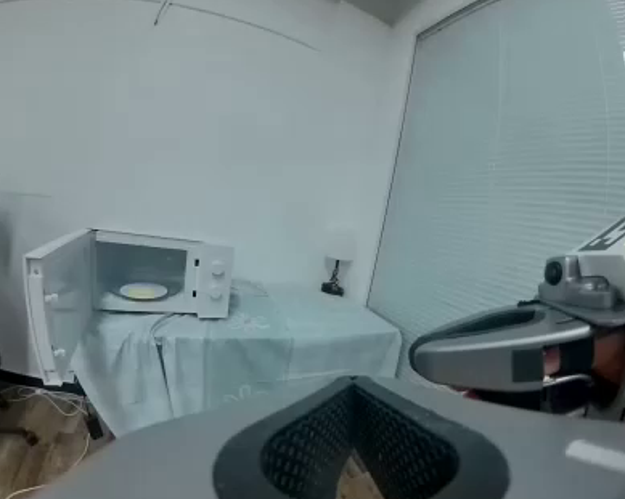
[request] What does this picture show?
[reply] A gripper's view of a room where a microwave with its door open and a small lamp sit on a cloth-covered table beside a window with closed blinds.
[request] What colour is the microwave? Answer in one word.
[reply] White
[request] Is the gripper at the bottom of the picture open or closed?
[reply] The tips of the gripper at the bottom edge can't be seen clearly enough to say whether it is open or closed.
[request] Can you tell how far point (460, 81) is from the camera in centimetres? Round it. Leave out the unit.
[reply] 81
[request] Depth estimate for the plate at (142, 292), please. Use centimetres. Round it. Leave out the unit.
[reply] 74
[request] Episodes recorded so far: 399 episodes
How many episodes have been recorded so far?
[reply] So far, 399 episodes have been recorded.
